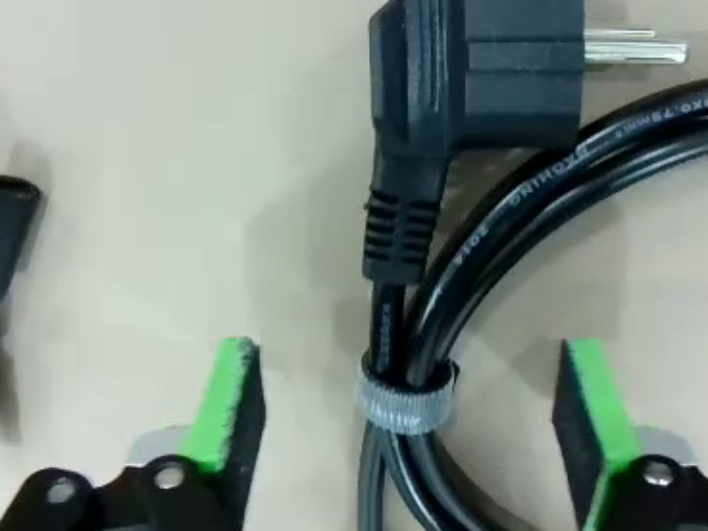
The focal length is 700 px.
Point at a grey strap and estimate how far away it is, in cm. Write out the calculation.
Position in the image: (403, 397)
Endpoints: (360, 405), (452, 397)
Apparent size = √((452 - 360)² + (405 - 397)²) = 92 px
Real size ≈ 1.9 cm
Depth = focal length · real size / apparent size = 700 · 1.9 / 92 = 14.5 cm
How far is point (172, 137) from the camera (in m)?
0.149
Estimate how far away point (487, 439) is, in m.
0.162
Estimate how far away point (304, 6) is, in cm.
13.8
